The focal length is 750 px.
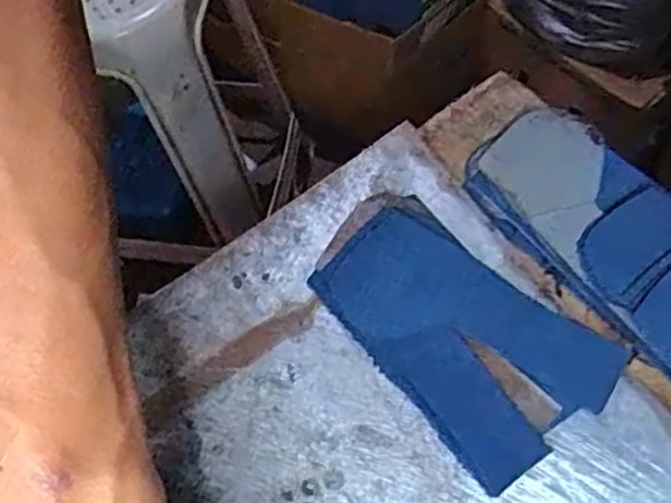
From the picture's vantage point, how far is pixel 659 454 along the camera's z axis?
35.2cm

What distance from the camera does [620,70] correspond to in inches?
47.78

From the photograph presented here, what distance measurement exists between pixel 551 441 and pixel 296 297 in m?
0.141

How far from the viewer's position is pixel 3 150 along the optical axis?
0.758ft

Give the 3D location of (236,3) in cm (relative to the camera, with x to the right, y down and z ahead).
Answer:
(-15.4, -38.7, 116.3)

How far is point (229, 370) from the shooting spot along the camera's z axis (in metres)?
0.376

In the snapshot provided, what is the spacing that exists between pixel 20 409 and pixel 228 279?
0.176m

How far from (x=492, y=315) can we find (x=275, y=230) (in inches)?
4.84

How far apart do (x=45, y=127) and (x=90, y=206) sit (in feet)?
0.098

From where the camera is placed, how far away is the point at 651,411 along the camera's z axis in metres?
0.360

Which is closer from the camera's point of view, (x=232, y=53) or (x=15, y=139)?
(x=15, y=139)

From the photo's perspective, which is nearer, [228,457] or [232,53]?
[228,457]

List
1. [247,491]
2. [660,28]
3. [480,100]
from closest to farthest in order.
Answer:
[247,491] → [480,100] → [660,28]

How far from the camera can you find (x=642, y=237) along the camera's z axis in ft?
1.247

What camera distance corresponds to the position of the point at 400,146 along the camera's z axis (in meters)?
0.424

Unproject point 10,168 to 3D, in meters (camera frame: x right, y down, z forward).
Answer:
(-0.101, -0.026, 0.231)

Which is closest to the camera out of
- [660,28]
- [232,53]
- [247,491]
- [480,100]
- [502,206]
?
[247,491]

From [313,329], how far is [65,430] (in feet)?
0.556

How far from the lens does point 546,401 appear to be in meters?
0.360

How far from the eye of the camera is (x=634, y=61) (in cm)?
119.1

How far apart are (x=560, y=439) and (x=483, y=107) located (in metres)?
0.194

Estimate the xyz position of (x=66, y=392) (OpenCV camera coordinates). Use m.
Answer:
(-0.084, 0.044, 0.234)

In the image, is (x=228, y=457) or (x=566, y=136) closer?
(x=228, y=457)
